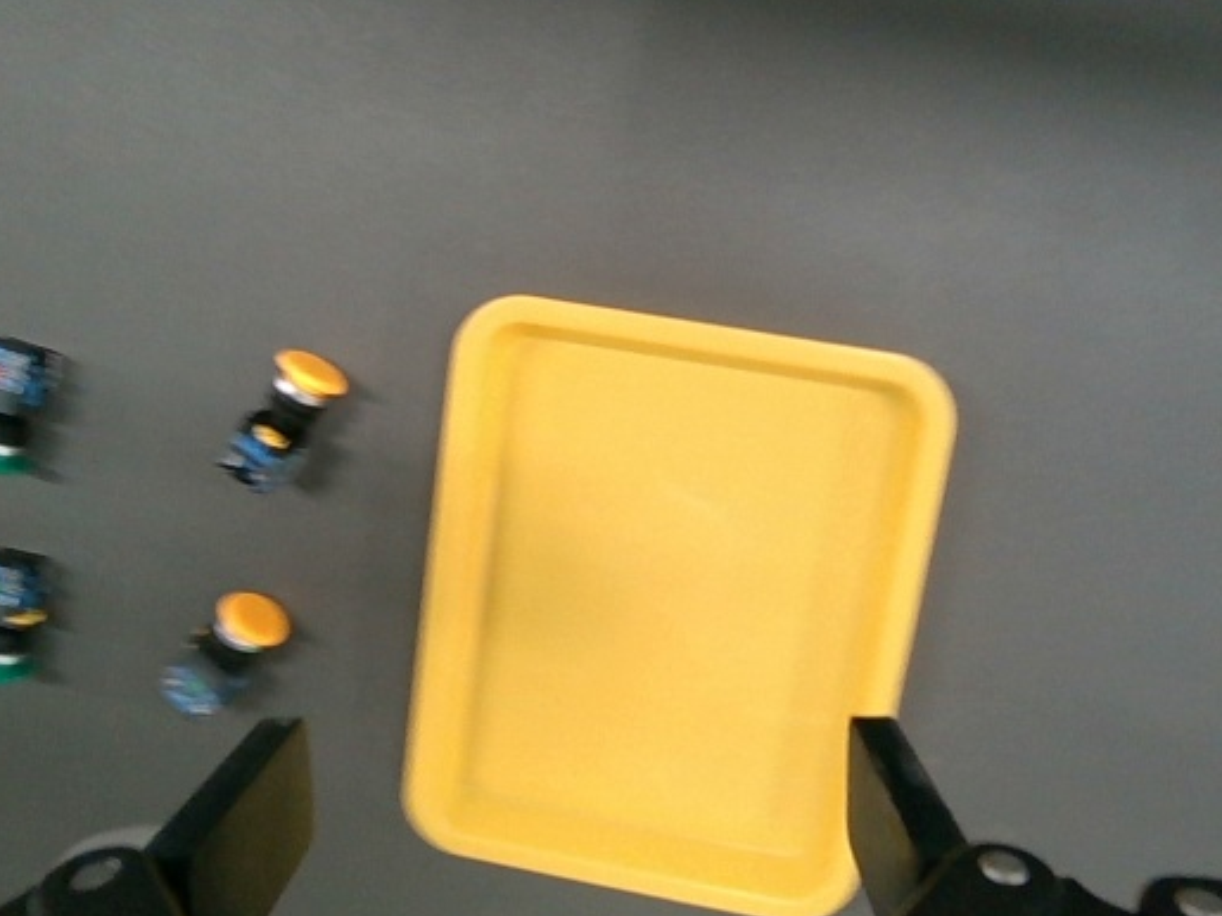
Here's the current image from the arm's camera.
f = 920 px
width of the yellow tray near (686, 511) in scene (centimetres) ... 27.0
